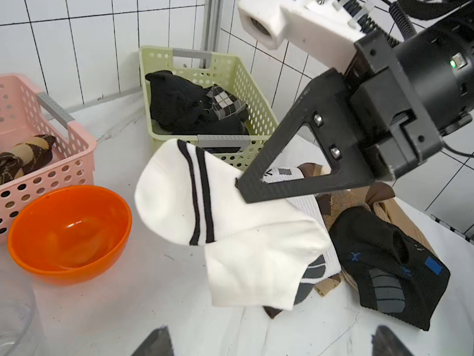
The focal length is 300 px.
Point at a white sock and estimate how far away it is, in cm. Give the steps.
Position in the image: (262, 241)
Endpoints: (138, 182), (299, 282)
Span in the image = sqrt((299 - 138)**2 + (282 - 182)**2) = 190 px
Real span ~ 12.5 cm
Distance from the camera = focal length * real span / span in the image = 300 * 12.5 / 190 = 19.7 cm
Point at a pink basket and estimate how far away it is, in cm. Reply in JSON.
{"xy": [4, 96], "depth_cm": 43.7}
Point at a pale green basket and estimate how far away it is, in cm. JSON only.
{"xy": [227, 72], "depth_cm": 69.2}
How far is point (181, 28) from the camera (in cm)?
69.9
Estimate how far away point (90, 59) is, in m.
0.56
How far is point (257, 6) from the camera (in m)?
0.19
